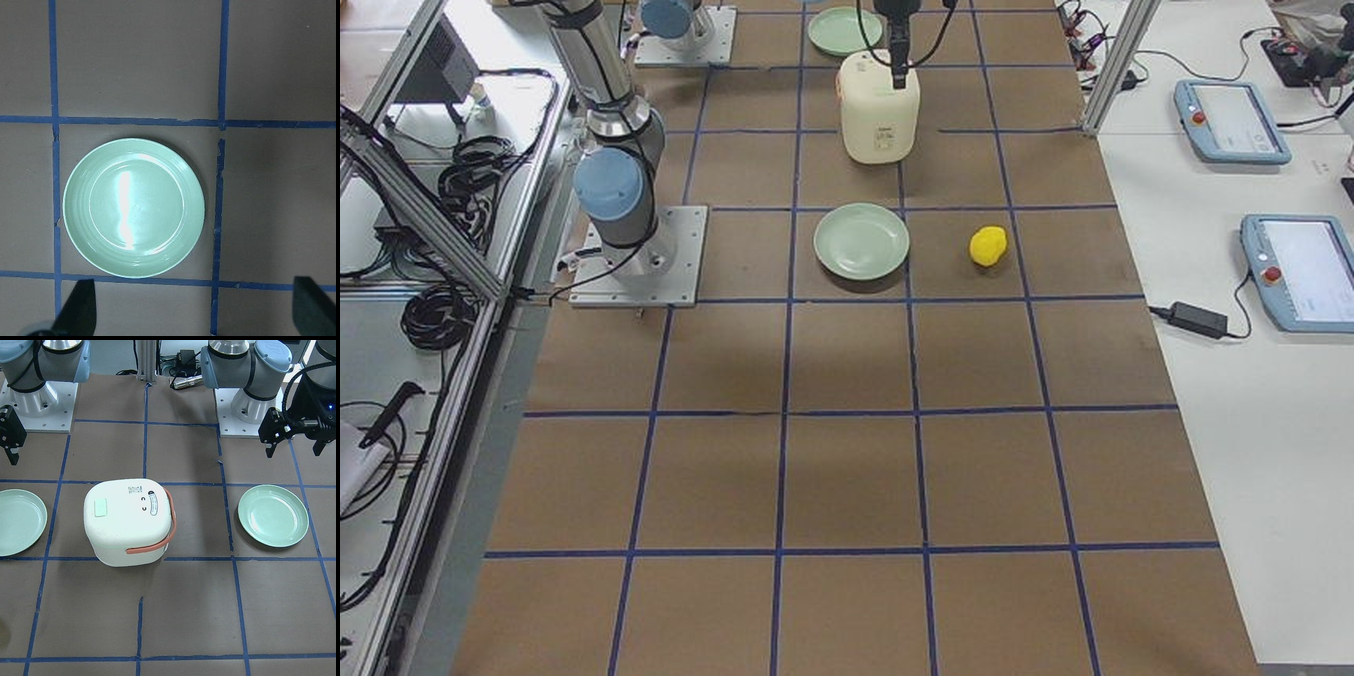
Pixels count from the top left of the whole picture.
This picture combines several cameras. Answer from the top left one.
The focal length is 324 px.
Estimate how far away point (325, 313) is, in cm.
11.7
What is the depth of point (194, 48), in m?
0.45
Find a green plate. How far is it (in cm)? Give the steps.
Position in the image: (133, 208)
Edges: (63, 214), (204, 201)
Span in the image = sqrt((204 - 63)**2 + (214 - 201)**2) = 142 px
Actual span ~ 20.3 cm
Distance from the camera = focal length * actual span / span in the image = 324 * 20.3 / 142 = 46.3 cm
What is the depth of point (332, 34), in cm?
43.8
